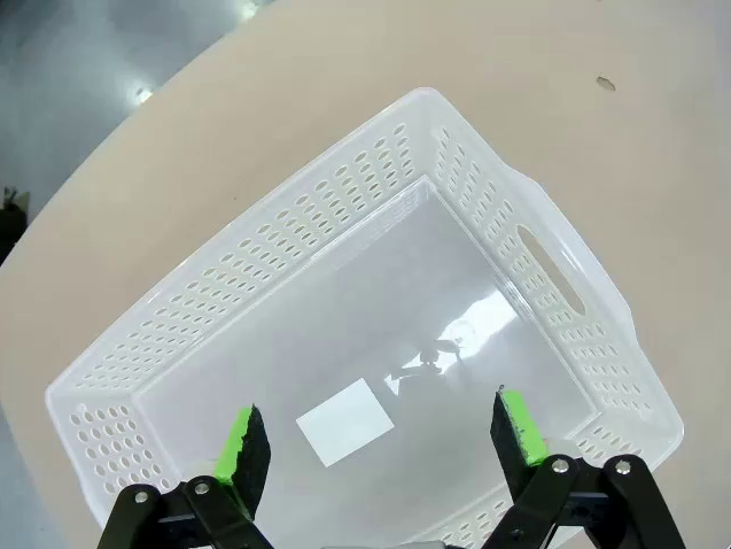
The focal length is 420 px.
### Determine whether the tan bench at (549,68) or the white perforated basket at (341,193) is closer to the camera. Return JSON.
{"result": "white perforated basket"}

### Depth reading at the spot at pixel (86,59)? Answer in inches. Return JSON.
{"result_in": 58.5}

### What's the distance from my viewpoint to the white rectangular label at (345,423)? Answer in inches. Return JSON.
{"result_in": 9.3}

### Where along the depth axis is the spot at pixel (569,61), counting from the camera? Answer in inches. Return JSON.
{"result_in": 9.8}

